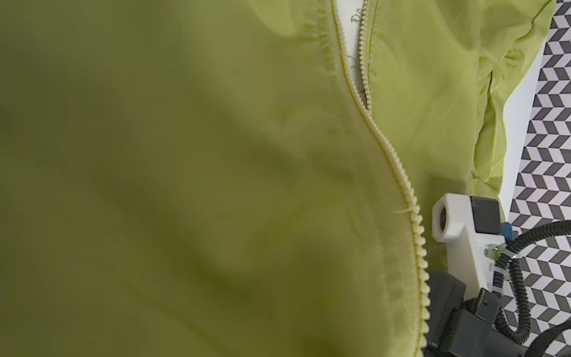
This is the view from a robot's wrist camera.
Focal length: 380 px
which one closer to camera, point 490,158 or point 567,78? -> point 490,158
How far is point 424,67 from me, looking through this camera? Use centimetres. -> about 29.7 cm
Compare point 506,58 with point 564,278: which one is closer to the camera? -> point 506,58
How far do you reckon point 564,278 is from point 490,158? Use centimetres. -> about 42.6 cm
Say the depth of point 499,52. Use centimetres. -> about 36.8 cm
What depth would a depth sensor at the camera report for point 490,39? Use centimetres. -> about 36.3 cm
